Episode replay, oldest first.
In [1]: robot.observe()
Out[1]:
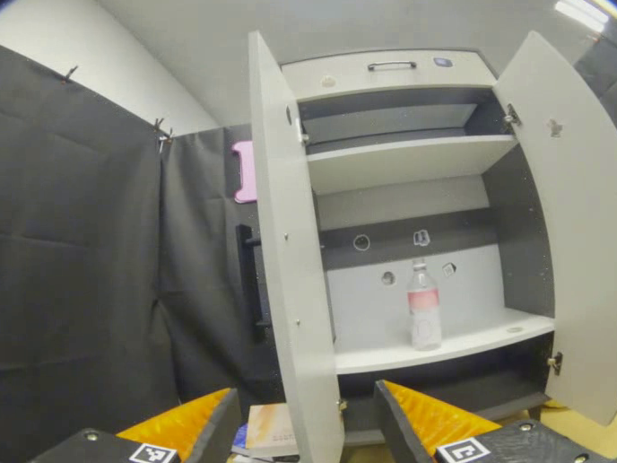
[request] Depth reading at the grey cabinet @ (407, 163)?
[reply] ~705 millimetres
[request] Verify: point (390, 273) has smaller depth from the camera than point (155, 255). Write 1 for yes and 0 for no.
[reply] 1
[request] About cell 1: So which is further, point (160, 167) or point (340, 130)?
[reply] point (160, 167)
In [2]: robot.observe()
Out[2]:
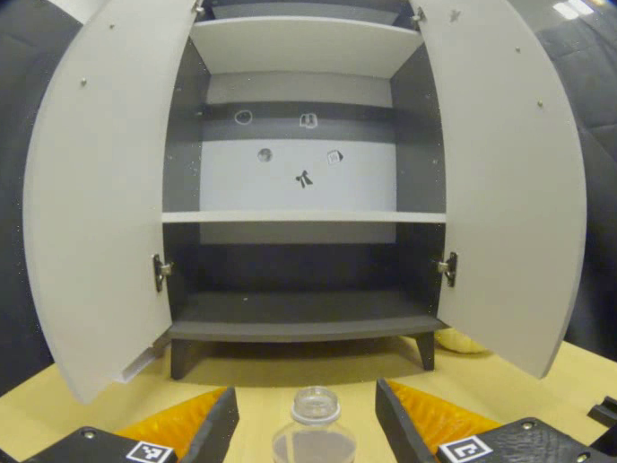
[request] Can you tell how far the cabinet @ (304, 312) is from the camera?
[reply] ~514 millimetres
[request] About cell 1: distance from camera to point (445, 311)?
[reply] ~763 millimetres
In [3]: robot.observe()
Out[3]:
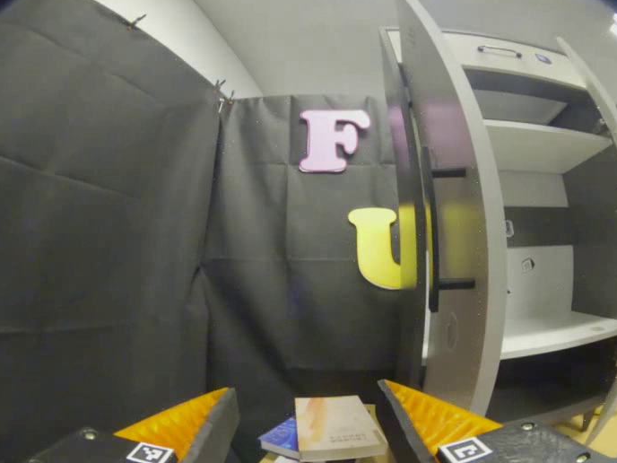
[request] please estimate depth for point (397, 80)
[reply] ~550 millimetres
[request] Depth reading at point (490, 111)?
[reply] ~672 millimetres
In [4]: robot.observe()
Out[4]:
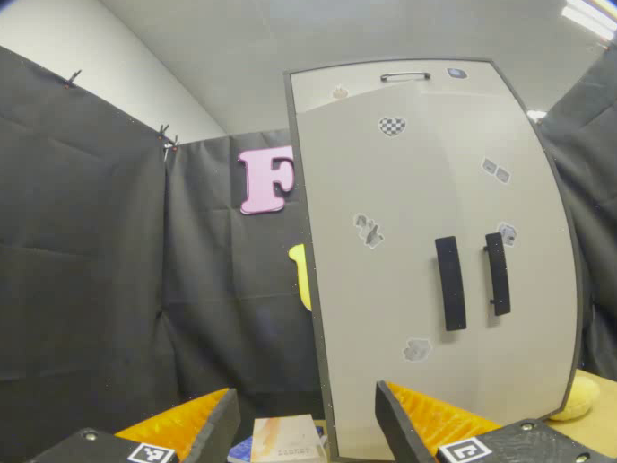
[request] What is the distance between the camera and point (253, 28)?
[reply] ~2150 millimetres
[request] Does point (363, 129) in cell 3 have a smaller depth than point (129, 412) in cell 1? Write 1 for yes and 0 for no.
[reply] 0
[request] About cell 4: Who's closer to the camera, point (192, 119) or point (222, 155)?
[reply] point (222, 155)
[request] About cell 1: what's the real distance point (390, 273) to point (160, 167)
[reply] ~1300 millimetres
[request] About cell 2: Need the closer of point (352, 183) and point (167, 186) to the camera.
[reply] point (167, 186)
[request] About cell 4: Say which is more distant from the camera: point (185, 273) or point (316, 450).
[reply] point (185, 273)
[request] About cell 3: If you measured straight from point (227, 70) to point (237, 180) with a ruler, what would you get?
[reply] ~2190 millimetres
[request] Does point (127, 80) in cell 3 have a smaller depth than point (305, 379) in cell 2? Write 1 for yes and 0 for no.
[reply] 0
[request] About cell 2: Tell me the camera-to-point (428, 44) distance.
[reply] ~468 millimetres
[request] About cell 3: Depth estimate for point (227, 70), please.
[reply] ~2490 millimetres
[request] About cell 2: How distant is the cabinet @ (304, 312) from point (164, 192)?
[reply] ~355 millimetres
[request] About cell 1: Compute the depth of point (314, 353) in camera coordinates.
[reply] ~347 millimetres
